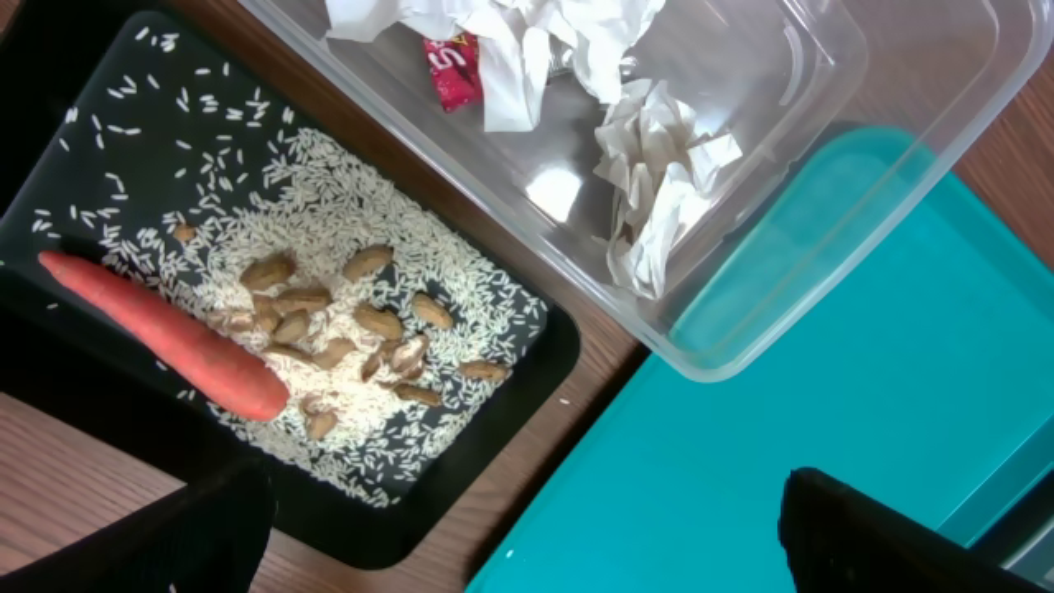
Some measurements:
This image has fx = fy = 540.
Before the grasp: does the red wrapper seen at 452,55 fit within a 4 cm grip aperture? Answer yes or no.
yes
